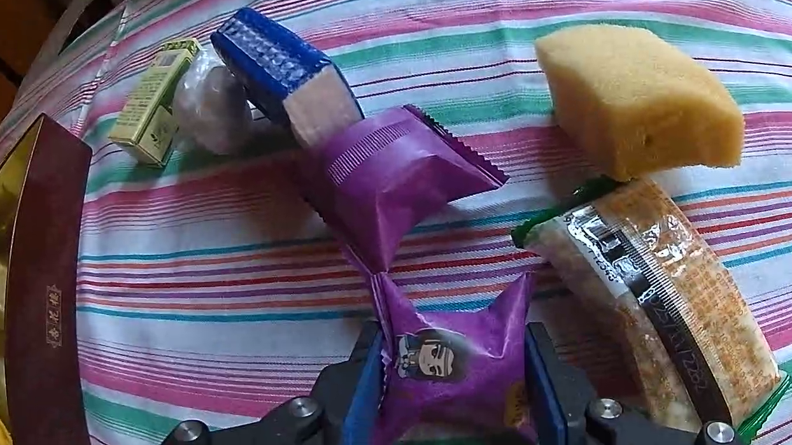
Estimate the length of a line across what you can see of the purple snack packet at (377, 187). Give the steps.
Physical size ≈ 5.3 cm
Opposite edges: (328, 224), (450, 133)
Size in the image = √((450 - 328)² + (224 - 133)²) = 152 px
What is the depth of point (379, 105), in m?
0.169
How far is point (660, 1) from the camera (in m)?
0.179
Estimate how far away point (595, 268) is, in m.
0.110
